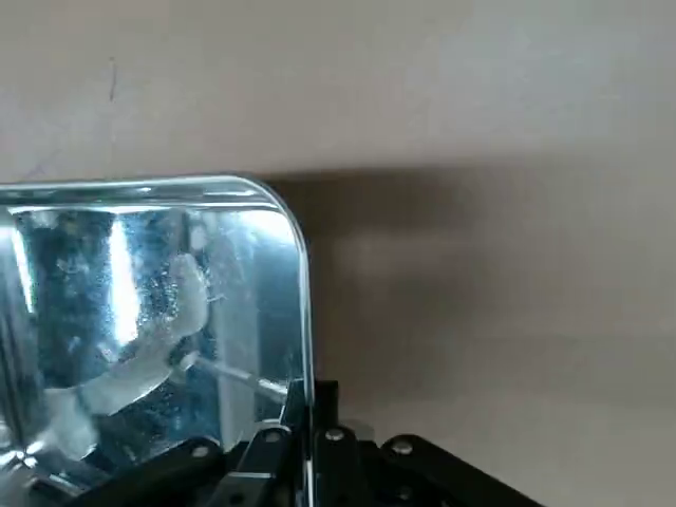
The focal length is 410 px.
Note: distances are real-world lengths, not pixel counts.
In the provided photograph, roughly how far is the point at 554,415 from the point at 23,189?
0.271m

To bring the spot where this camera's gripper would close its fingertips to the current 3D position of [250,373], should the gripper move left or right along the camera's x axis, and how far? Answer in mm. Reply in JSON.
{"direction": "left", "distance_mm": 35}

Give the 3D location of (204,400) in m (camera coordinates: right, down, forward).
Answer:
(-0.070, 0.076, 0.212)

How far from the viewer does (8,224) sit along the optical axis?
221 millimetres

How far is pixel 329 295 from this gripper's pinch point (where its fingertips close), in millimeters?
55

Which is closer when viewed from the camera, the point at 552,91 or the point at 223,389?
the point at 552,91

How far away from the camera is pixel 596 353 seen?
6.72 inches

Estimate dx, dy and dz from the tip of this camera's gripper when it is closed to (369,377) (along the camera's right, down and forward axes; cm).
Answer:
(2.3, 0.6, 4.8)

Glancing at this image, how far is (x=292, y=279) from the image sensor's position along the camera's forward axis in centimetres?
17.9

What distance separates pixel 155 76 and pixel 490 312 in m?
0.189

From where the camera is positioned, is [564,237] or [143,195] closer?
[564,237]

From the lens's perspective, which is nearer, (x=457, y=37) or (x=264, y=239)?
(x=457, y=37)

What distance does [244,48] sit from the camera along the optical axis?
17.8cm

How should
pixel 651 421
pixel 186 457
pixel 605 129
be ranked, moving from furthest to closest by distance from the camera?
pixel 651 421
pixel 605 129
pixel 186 457

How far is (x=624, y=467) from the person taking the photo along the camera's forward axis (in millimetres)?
180

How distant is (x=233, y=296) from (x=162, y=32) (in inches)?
4.96

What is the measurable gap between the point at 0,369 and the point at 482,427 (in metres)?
0.292

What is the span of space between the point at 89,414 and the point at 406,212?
0.722 feet

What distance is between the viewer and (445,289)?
18.2 cm

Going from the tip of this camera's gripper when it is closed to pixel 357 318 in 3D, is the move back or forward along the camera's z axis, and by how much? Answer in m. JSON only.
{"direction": "forward", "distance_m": 0.042}

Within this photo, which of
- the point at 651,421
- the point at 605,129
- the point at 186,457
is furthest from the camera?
the point at 651,421

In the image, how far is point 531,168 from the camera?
0.159m

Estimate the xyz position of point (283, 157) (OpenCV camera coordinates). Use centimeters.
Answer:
(-2.5, -4.4, 18.6)

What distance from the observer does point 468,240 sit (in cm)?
17.3

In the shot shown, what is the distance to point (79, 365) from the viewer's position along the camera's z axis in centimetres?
23.4

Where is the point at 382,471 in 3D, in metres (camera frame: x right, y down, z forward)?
(0.011, 0.053, 0.100)

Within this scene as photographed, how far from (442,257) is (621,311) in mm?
74
